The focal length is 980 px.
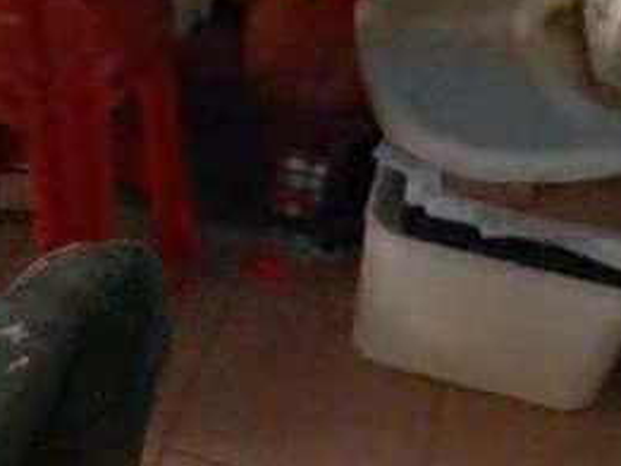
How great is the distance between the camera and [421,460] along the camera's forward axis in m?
0.971

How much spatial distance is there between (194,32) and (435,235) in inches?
15.79

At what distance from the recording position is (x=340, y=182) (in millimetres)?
1154

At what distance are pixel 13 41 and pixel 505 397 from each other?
2.048 feet

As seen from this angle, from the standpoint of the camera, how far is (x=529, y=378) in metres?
1.012

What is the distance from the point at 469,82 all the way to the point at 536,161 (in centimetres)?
13.6

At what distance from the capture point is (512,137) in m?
0.955

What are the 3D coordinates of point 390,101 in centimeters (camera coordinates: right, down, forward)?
(8.1, -13.1, 97.5)

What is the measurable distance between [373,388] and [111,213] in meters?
0.359

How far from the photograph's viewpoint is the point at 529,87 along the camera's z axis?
40.77 inches

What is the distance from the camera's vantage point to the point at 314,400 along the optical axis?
1008mm

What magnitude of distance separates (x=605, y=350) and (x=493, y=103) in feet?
0.908

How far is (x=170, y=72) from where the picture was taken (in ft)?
3.104

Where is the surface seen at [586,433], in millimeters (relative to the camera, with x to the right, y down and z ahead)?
(297, 216, 1028)

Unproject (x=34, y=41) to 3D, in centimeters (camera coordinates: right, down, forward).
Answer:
(-20.7, -14.3, 74.3)

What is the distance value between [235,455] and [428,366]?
0.229 meters

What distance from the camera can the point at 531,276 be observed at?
0.922m

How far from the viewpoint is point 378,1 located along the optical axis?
110.8 centimetres
